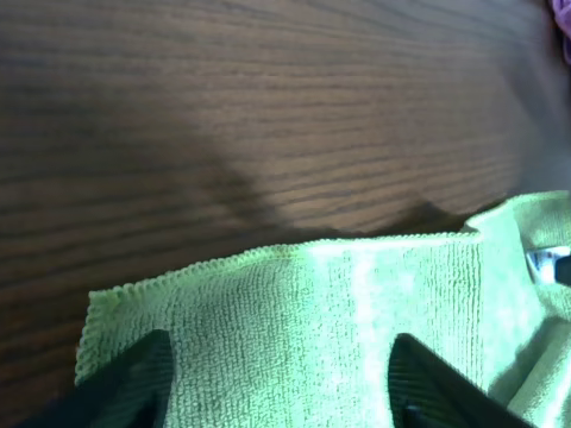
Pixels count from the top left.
The axial distance from the jaws to the cloth at (283, 316) is 3 cm.
